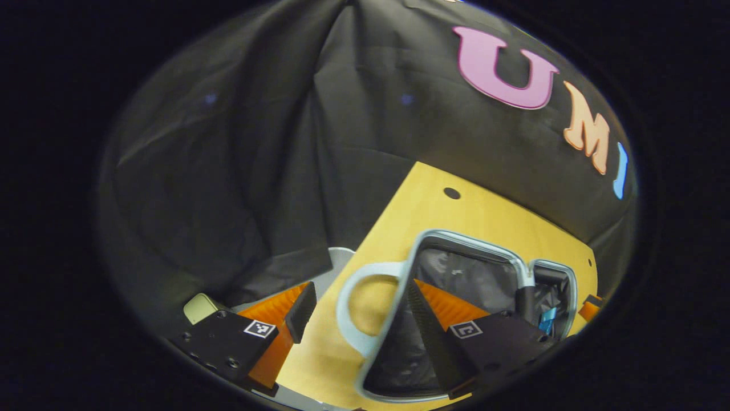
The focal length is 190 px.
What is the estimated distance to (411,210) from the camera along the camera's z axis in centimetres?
40.2

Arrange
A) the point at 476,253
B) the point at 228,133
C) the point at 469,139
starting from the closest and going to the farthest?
the point at 476,253, the point at 228,133, the point at 469,139

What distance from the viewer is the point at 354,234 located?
3.087 ft

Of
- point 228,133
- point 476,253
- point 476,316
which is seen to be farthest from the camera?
point 228,133

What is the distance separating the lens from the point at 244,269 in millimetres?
595

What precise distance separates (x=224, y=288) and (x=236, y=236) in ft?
1.03

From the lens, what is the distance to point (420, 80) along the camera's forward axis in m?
0.37

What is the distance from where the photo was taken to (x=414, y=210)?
0.40 meters

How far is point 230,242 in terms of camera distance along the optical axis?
1.589 feet

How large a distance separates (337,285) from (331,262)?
30.93 inches

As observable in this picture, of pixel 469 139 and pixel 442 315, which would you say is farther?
pixel 469 139

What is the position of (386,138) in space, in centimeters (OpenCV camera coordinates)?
(7.4, -26.7, 56.8)

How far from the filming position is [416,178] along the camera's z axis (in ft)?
1.67

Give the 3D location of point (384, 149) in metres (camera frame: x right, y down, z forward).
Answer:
(0.068, -0.233, 0.599)

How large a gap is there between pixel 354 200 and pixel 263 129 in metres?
0.49

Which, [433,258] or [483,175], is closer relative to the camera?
[433,258]

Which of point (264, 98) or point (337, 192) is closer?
point (264, 98)

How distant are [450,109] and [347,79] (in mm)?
328

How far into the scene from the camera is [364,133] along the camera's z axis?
566 mm

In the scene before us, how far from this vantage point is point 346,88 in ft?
1.48

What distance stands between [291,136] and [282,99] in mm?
140

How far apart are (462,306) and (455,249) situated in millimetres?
194

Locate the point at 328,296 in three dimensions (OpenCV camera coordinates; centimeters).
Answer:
(-5.1, 14.2, 23.1)
